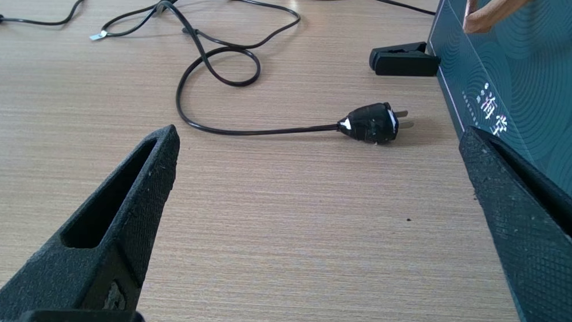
Input: Distance from camera: which is greater, the surface at (x=310, y=90) or the surface at (x=257, y=225)?
Output: the surface at (x=310, y=90)
Input: Tell me the distance between the surface at (x=555, y=118) and the surface at (x=166, y=44). I need it in meters.
Output: 0.353 m
Input: Straight-line distance, the surface at (x=220, y=114) to the surface at (x=310, y=90) (meters)?
Output: 0.084 m
Input: What's the z-distance of the surface at (x=555, y=118) from the camera (meters)?
Output: 0.173 m
Input: Camera distance of the surface at (x=220, y=114) (meters)?
Output: 0.315 m
Input: Which one's further back, the surface at (x=166, y=44) or the surface at (x=552, y=252)?
Output: the surface at (x=166, y=44)
Input: Not the pixel distance, the real one: how far is the surface at (x=101, y=73) from the surface at (x=257, y=225) (meters)?
Output: 0.238 m
